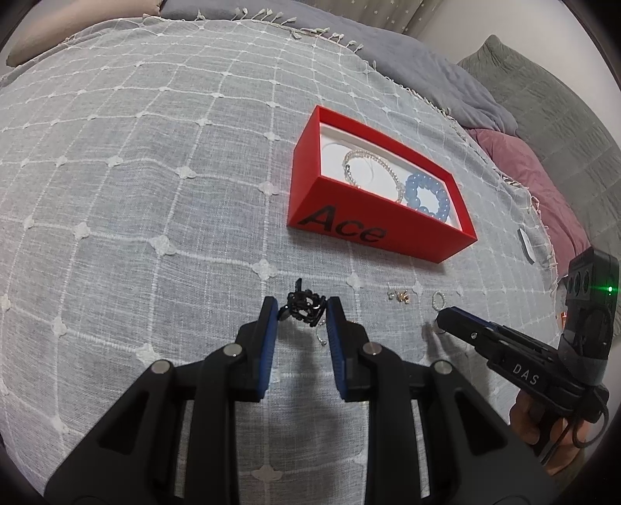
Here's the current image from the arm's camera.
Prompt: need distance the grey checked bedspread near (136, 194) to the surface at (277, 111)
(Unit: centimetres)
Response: Roughly 18.7 cm.

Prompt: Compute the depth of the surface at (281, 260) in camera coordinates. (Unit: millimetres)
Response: Roughly 169 mm.

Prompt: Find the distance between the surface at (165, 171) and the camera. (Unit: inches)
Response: Roughly 6.5 in.

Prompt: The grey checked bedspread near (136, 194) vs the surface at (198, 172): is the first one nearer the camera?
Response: Yes.

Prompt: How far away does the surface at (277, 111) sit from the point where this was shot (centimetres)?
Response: Roughly 25.2 cm.

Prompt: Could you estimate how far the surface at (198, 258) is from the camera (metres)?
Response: Roughly 0.147 m.

